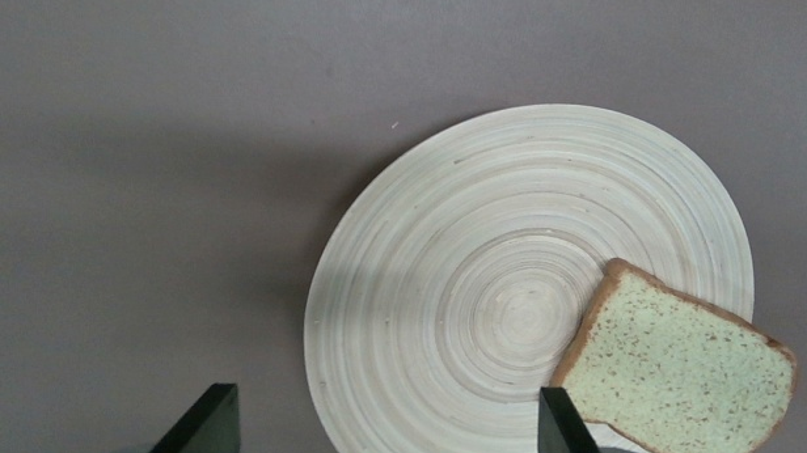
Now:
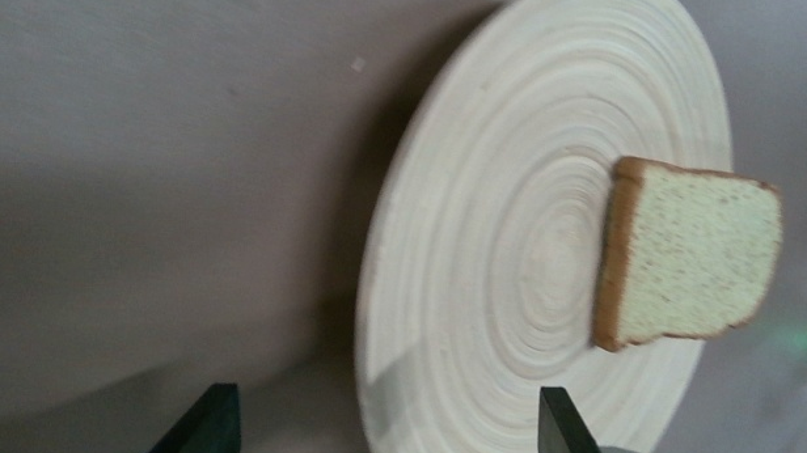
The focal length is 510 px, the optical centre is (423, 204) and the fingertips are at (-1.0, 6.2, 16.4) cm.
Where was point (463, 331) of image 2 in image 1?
[410, 319]
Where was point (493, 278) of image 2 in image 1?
[450, 296]
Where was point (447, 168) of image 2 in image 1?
[414, 203]
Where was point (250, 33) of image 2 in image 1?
[333, 94]
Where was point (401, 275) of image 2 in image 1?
[355, 254]
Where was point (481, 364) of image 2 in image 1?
[421, 351]
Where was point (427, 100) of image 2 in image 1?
[399, 156]
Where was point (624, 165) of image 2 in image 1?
[610, 264]
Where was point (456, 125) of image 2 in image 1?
[424, 178]
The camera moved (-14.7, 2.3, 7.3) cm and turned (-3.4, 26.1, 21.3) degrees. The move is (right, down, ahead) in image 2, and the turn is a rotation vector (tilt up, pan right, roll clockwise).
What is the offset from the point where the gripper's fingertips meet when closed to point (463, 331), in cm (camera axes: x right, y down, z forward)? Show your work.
Match in image 1: (410, 319)
Lens distortion: small
Corrected for the turn = (410, 319) rotated by (3.4, -26.1, -21.3) degrees = (209, 340)
Shift in x = 209 - 463 = -254 px
Pixels from centre = 209 - 423 = -214 px
Depth = (focal length * move right - pixels from centre * move ahead) / shift = (510 * (-14.7) - (-214) * 7.3) / (-254) = (-7497 - (-1562.2)) / (-254) = -5934.8 / (-254) = 23.4 cm
Right of the camera = (x - centre x) * depth / focal length = (463 - 423) * 23.4 / 510 = 1.8 cm
Down from the camera = (y - centre y) * depth / focal length = (331 - 204) * 23.4 / 510 = 5.8 cm
Offset = (right, down, depth) - fingertips = (1.8, 5.8, 23.4) - (-1.0, 6.2, 16.4) = (2.8, -0.4, 7.0) cm
Between the fingers? no
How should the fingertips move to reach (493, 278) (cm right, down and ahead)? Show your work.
Match in image 1: (450, 296)
Lens distortion: small
Corrected for the turn = (450, 296) rotated by (3.4, -26.1, -21.3) degrees = (242, 298)
Shift in x = 242 - 493 = -251 px
Pixels from centre = 242 - 423 = -181 px
Depth = (focal length * move right - pixels from centre * move ahead) / shift = (510 * (-14.7) - (-181) * 7.3) / (-251) = (-7497 - (-1321.3)) / (-251) = -6175.7 / (-251) = 24.6 cm
Right of the camera = (x - centre x) * depth / focal length = (493 - 423) * 24.6 / 510 = 3.4 cm
Down from the camera = (y - centre y) * depth / focal length = (278 - 204) * 24.6 / 510 = 3.6 cm
Offset = (right, down, depth) - fingertips = (3.4, 3.6, 24.6) - (-1.0, 6.2, 16.4) = (4.4, -2.6, 8.2) cm
Between the fingers? no
